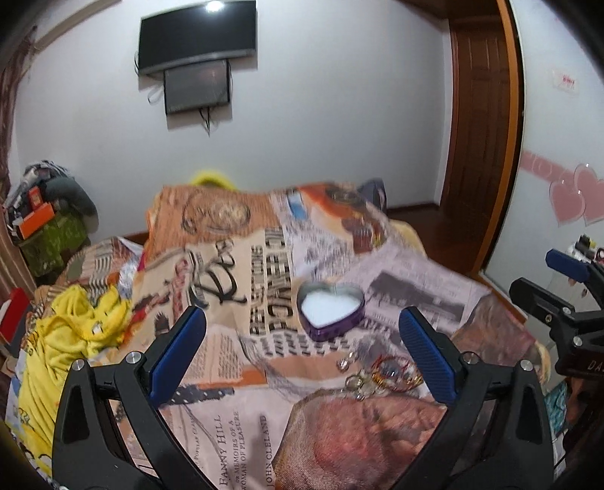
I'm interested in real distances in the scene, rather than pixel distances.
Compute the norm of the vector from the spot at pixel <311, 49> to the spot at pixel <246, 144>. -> roughly 79 centimeters
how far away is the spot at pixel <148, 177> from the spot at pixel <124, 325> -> roughly 119 centimeters
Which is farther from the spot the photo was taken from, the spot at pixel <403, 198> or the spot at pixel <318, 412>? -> the spot at pixel <403, 198>
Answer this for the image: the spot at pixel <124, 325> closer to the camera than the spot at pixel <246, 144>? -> yes
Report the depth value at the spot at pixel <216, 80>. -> roughly 102 centimeters
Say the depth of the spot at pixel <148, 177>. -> roughly 122 centimeters
